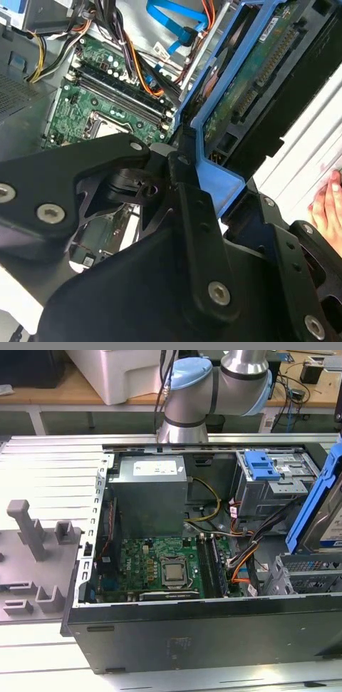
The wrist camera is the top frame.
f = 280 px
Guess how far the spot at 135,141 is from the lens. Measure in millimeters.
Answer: 116
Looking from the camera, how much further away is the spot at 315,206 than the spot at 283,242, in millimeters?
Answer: 393
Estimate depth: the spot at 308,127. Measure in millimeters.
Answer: 438
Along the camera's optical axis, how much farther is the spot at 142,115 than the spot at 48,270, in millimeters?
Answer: 361
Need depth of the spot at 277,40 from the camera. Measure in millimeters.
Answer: 109
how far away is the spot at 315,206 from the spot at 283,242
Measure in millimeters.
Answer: 453
